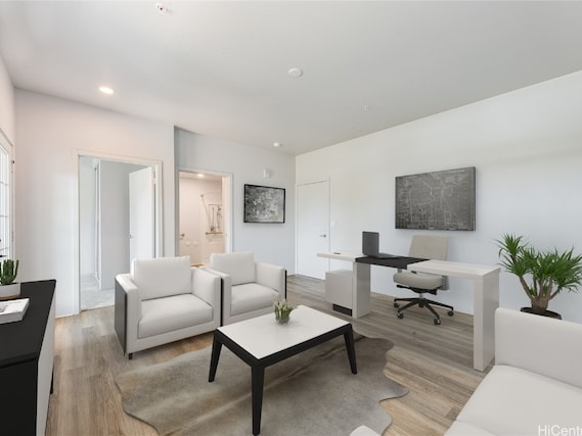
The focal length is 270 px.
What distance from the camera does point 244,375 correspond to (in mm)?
2076

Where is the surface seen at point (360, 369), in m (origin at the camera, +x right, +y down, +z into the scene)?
(0.56, 1.21, 2.16)

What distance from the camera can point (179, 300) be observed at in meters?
2.75

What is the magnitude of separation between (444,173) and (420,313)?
1.85m

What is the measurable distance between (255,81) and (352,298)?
8.83 ft

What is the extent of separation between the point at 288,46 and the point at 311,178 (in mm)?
3409

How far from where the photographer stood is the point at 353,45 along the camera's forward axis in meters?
2.22

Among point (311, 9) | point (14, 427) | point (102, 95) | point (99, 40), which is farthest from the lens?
point (102, 95)

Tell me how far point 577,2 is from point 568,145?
1440mm

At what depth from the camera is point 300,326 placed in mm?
2068

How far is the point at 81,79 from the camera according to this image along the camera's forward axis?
280 centimetres

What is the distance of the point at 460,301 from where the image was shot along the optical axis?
3.45m

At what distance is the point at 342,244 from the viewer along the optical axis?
16.2 feet

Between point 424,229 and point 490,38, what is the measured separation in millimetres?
2260

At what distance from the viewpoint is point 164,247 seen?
4.01 meters

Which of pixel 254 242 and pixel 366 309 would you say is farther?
pixel 254 242

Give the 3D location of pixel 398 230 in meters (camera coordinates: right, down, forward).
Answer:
(1.63, 0.19, 4.08)

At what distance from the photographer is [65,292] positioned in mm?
3342

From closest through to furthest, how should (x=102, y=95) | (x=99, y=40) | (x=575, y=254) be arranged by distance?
(x=99, y=40) → (x=575, y=254) → (x=102, y=95)

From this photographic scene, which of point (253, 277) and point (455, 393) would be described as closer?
point (455, 393)

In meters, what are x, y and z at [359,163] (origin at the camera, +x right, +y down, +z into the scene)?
(1.19, -0.94, 4.67)

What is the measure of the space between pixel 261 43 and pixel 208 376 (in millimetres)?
2649

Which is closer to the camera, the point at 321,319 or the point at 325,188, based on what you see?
the point at 321,319
